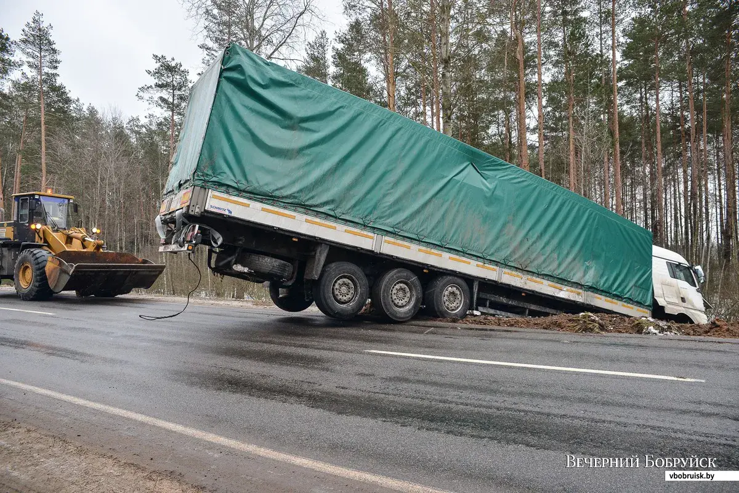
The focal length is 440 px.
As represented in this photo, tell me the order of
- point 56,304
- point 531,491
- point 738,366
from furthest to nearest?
point 56,304 → point 738,366 → point 531,491

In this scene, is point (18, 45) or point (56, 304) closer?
point (56, 304)

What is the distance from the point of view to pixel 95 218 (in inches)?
1422

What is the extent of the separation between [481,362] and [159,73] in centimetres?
3103

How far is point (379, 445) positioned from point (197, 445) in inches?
46.6

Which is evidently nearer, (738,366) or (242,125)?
(738,366)

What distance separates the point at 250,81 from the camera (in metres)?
6.69

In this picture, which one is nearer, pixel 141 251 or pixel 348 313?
pixel 348 313

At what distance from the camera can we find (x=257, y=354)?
5480mm

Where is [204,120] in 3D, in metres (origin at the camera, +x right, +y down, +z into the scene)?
(-2.45, -1.87, 6.57)

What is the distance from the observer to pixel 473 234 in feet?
29.2

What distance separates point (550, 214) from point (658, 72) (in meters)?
20.0

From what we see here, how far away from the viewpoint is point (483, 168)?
9312 millimetres

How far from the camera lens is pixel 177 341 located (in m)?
6.39

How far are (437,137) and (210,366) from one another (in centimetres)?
595

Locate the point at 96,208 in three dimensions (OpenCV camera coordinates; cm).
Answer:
(-2178, -303, 3544)

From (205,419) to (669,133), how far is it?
34.7 metres

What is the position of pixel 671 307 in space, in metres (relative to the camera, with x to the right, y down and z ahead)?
(8.27, 1.66, 12.14)

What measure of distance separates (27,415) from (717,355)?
731 centimetres

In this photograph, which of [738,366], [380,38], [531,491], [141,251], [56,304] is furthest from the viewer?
[141,251]

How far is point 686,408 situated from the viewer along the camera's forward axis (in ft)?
11.6

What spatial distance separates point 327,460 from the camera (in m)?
2.65

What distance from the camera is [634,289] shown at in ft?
38.0
